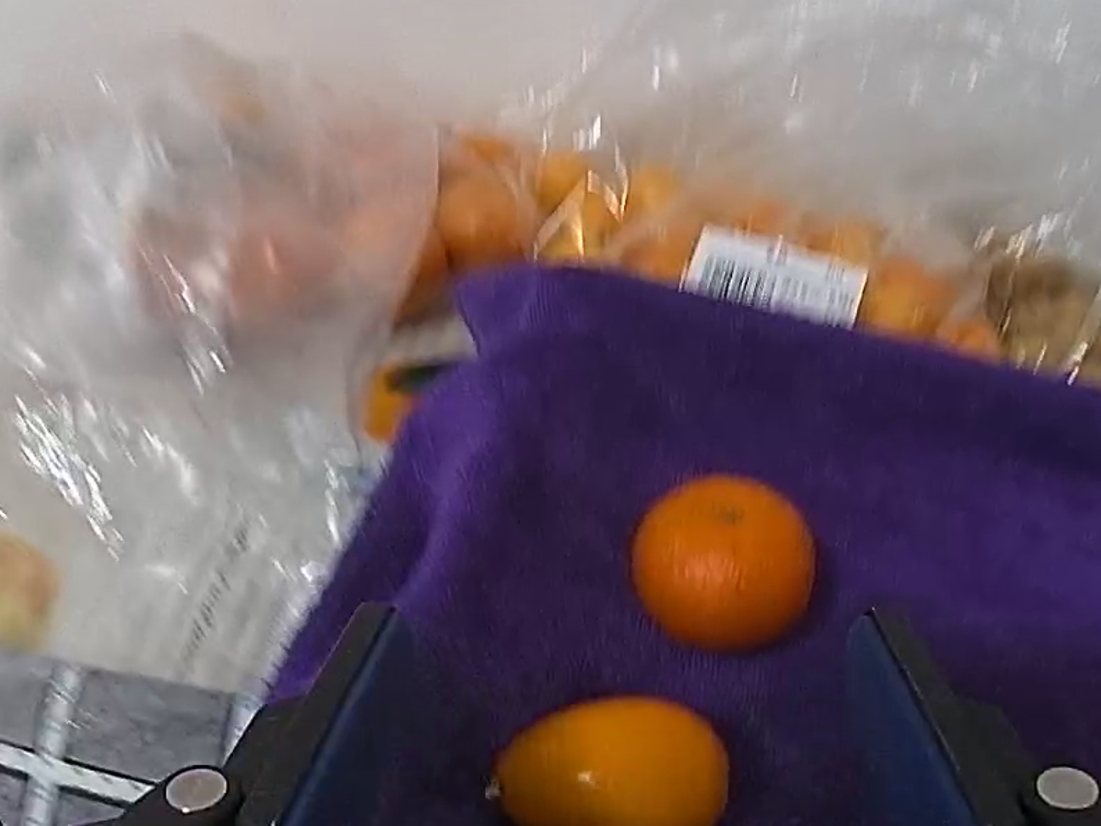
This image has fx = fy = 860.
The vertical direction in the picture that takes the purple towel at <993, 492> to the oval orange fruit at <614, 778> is down.
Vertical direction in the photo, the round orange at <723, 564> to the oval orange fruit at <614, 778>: down.
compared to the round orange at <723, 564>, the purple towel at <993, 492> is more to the right in this shot.
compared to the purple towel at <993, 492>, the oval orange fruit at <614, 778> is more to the left in this shot.
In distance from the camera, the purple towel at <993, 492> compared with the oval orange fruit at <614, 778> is farther.
